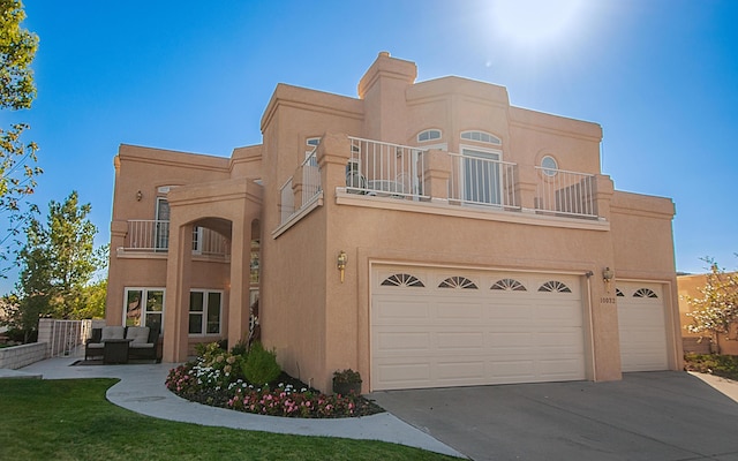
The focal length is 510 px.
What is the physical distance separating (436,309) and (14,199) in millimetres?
10480

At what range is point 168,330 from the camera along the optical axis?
14.7 meters

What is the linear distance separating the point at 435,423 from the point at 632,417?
10.3 feet

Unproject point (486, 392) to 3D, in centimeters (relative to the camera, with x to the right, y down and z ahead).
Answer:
(205, 284, 896)

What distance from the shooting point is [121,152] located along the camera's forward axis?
1870cm

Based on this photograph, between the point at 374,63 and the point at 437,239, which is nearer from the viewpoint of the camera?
the point at 437,239

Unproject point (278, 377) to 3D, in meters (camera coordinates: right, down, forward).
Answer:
(-1.75, 2.84, 9.86)

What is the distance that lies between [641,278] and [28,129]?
51.0 feet

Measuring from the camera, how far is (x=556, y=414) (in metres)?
7.62

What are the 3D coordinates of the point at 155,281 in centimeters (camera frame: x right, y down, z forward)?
(-707, 170, 1688)

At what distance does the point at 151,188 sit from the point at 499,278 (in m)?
14.1

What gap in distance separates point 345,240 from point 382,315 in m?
1.49

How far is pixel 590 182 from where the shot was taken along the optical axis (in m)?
11.6

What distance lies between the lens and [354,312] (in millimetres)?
8570

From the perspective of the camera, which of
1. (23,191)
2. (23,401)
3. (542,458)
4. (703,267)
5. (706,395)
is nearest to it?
(542,458)

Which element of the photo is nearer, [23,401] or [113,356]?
[23,401]

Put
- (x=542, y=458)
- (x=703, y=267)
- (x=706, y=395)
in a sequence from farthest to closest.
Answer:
(x=703, y=267)
(x=706, y=395)
(x=542, y=458)

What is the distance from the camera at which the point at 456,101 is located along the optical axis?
13602 millimetres

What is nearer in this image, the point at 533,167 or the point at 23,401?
the point at 23,401

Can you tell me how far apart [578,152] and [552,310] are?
7.31m

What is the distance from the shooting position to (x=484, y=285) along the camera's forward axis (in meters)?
9.96

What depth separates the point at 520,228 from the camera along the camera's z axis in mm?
10336

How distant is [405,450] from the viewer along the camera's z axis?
5594mm
